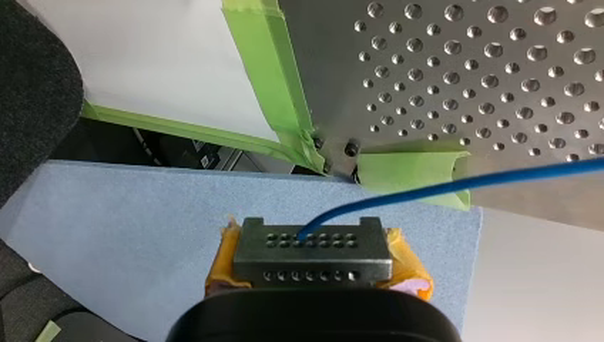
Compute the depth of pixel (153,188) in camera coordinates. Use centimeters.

43 cm

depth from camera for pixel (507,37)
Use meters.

0.21 m

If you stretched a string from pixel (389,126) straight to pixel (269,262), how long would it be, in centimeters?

21 cm

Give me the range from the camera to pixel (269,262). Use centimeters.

11 cm

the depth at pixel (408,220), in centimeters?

38 cm

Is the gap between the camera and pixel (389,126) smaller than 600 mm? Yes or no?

yes

